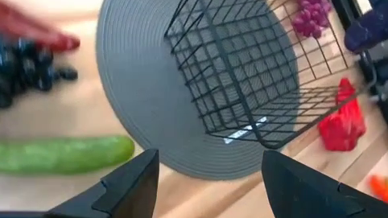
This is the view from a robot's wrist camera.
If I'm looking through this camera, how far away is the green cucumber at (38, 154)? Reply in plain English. The depth is 24.0 cm.
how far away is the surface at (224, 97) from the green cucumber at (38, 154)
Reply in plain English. About 26.2 cm apart.
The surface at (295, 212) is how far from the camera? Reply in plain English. I'd estimate 7.9 cm.
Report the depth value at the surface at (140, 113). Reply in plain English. Approximately 33.4 cm.
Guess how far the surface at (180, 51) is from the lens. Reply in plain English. About 38.4 cm from the camera.
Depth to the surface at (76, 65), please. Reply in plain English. Its depth is about 30.9 cm.
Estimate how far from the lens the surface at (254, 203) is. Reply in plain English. Estimated at 39.1 cm.
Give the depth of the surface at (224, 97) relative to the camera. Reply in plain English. Close to 40.8 cm.
